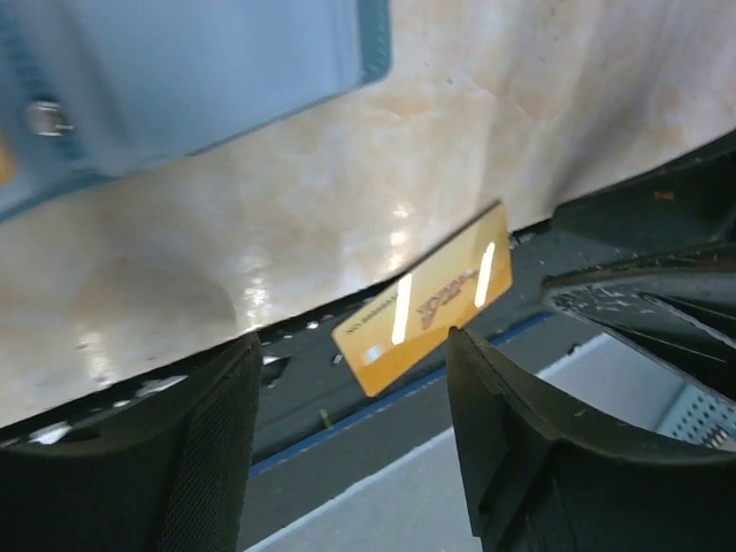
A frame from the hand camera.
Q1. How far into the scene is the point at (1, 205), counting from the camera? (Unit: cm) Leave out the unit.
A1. 9.1

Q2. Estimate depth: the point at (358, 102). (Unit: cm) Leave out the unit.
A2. 13.5

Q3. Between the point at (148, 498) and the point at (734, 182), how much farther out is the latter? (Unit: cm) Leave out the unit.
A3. 12.2

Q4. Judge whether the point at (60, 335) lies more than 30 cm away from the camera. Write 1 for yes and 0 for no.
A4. 0

